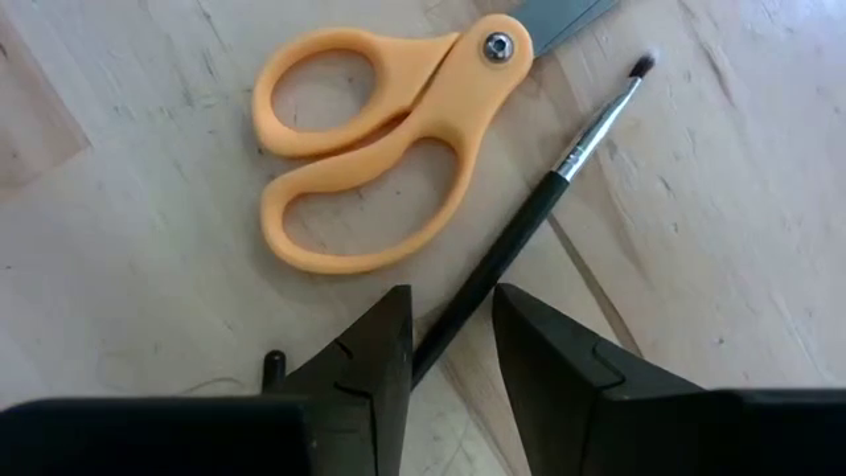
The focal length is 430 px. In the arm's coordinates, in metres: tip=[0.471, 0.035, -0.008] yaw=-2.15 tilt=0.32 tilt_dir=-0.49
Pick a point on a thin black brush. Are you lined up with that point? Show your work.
Thin black brush: at (530, 217)
Where the gripper would land: (463, 312)
Offset right in the picture: about 0.017 m
Offset up in the picture: about 0.024 m
Picture right, in the arm's axes = (cos(yaw), sin(yaw)) = (cos(-2.15), sin(-2.15)) = (-0.547, -0.837)
Picture up, in the arm's axes = (-sin(yaw), cos(yaw)) = (0.837, -0.547)
Move = offset right * picture right + offset up * picture up = 0.017 * (-0.547, -0.837) + 0.024 * (0.837, -0.547) = (0.011, -0.027) m
Goal = tip + move = (0.471, 0.035) + (0.011, -0.027) = (0.482, 0.008) m
Length of the move = sqrt(0.011^2 + (-0.027)^2) = 0.029 m
Lined up (within 0.02 m)? 0.029 >= 0.02, so no
